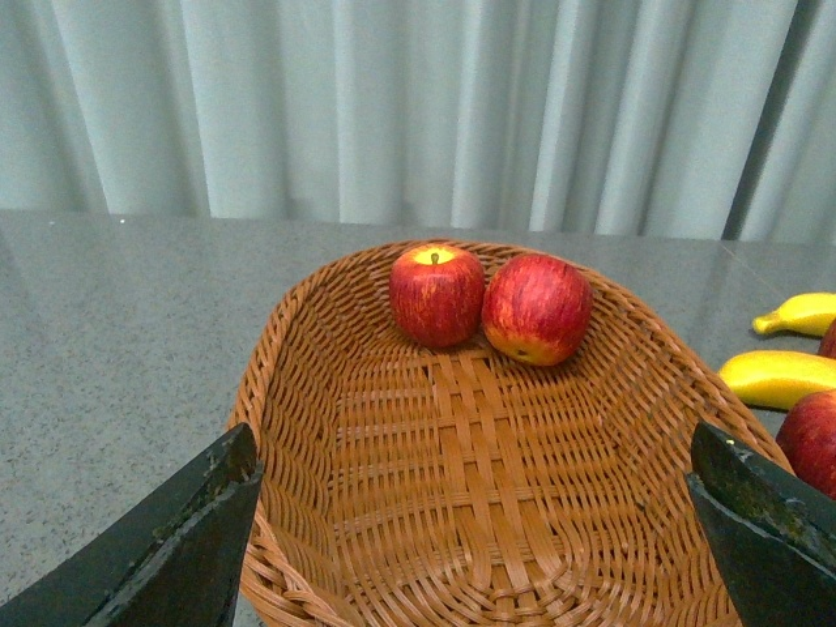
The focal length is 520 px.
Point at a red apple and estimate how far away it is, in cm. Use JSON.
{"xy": [538, 297], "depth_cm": 31.9}
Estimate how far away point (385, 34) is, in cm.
56.4
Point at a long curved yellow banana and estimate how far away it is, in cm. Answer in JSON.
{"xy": [807, 314], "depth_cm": 43.2}
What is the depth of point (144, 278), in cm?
50.6
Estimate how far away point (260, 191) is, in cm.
65.3
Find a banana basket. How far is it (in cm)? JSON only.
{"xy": [460, 486], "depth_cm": 27.2}
